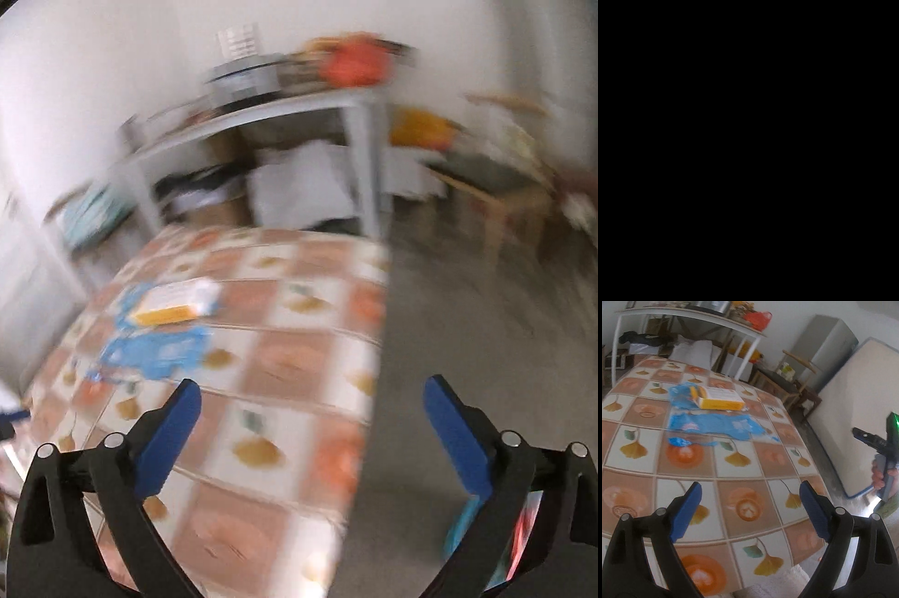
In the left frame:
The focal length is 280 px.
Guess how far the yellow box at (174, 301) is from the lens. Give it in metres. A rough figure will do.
About 0.40 metres
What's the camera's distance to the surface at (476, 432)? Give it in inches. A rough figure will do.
About 3 inches
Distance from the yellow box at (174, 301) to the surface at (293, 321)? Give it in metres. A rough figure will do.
About 0.19 metres
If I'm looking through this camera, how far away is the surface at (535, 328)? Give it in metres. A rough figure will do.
About 0.74 metres
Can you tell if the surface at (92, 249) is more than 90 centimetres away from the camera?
Yes
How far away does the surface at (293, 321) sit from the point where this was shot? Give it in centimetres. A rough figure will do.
About 36 centimetres
